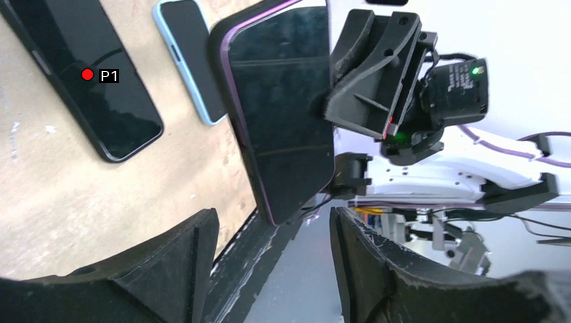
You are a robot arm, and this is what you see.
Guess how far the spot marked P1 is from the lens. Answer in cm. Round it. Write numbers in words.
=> Twenty-five centimetres
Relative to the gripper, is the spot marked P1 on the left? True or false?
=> True
